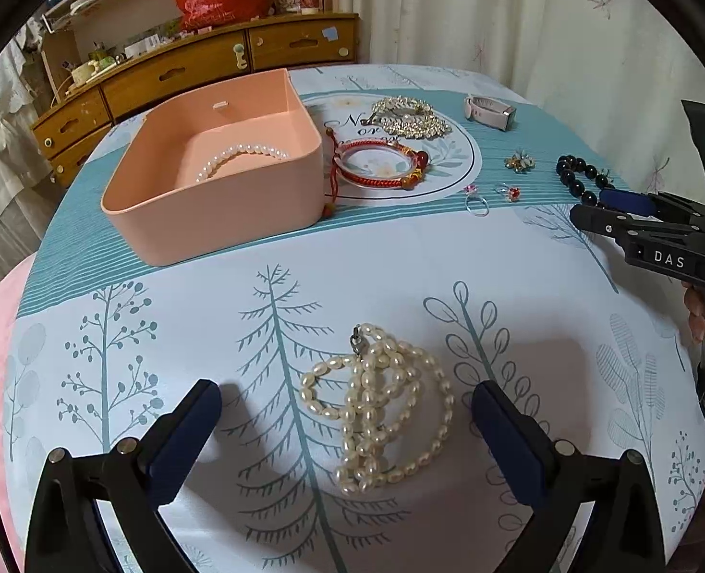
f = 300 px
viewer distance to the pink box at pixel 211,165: 19.4cm
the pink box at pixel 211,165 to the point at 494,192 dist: 21.0cm
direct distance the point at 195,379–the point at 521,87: 61.6cm
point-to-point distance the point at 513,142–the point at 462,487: 29.4cm
